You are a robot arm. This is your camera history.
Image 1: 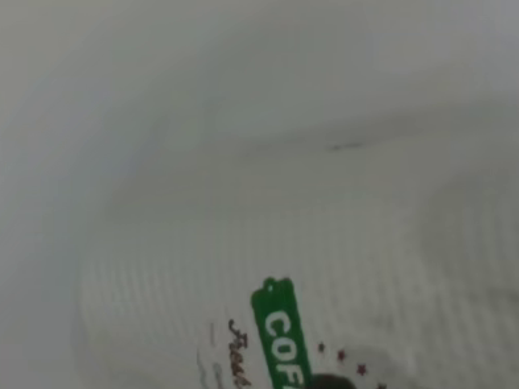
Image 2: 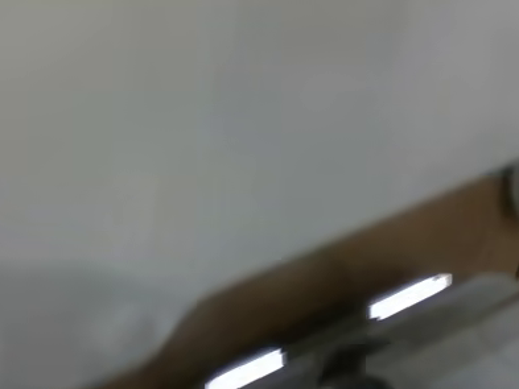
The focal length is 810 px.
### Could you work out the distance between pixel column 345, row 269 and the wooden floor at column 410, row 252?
13.9cm.

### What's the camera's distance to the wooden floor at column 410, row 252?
162.7cm.

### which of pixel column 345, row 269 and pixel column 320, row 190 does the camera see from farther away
Pixel column 345, row 269.

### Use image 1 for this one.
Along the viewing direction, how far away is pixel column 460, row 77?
23.7cm.

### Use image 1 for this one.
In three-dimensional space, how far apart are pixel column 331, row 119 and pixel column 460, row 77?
3.8cm.

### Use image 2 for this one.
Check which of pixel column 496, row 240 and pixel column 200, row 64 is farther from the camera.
Pixel column 496, row 240.

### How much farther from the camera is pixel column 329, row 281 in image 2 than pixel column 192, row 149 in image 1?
131.6cm.

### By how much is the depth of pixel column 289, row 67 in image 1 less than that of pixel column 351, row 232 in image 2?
30.5cm.

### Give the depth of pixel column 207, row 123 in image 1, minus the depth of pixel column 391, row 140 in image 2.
-31.0cm.

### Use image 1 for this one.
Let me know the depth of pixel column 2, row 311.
27.8cm.

